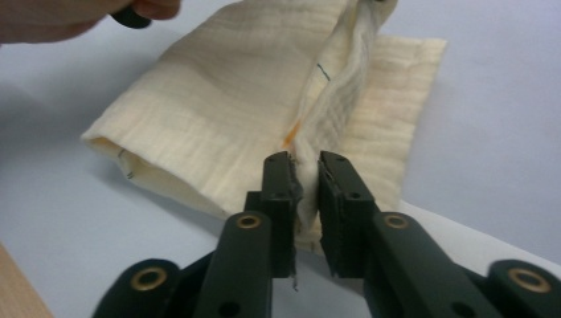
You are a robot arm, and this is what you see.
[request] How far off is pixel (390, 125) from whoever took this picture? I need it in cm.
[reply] 14.4
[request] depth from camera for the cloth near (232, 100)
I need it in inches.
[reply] 6.5
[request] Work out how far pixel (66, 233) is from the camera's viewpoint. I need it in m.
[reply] 0.142
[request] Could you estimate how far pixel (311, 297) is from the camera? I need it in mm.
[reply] 115
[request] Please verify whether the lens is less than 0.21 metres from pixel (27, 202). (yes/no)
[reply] yes
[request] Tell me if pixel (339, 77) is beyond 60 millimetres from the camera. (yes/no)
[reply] yes
